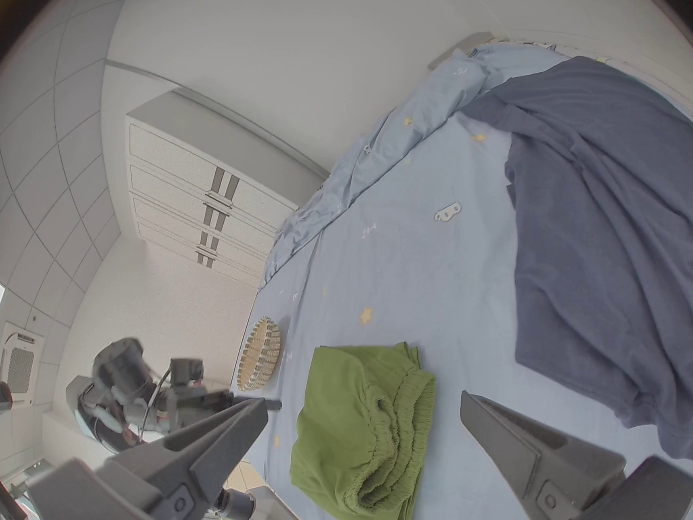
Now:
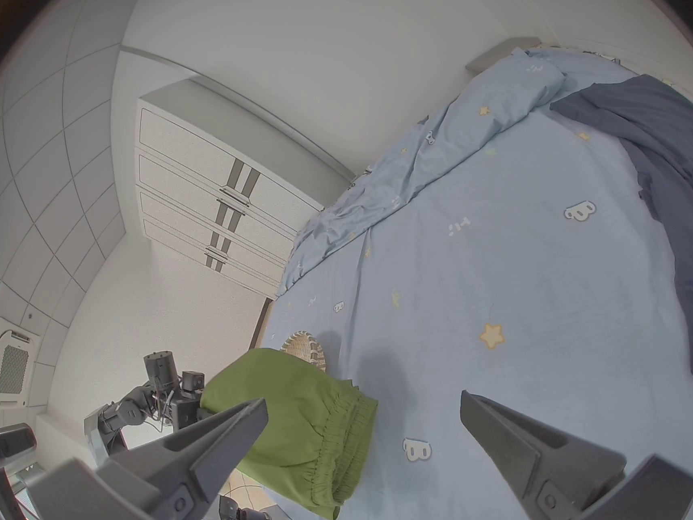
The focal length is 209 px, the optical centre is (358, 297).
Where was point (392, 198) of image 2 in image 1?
[337, 204]
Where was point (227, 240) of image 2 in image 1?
[215, 239]
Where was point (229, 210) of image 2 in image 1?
[215, 212]
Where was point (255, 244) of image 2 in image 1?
[240, 241]
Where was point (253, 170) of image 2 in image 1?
[233, 176]
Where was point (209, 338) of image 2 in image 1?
[203, 331]
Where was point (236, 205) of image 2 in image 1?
[221, 208]
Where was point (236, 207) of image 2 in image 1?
[221, 209]
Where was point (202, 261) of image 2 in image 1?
[194, 258]
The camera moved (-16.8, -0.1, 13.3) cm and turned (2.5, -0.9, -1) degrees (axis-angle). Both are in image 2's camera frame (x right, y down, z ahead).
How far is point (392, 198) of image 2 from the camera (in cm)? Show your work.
Same point in image 1: (337, 204)
Lens distortion: too large to triangulate
Estimated depth ≈ 61.8 cm
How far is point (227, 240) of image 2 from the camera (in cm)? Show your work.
Same point in image 1: (215, 239)
Lens distortion: too large to triangulate
Estimated depth ≈ 164.9 cm
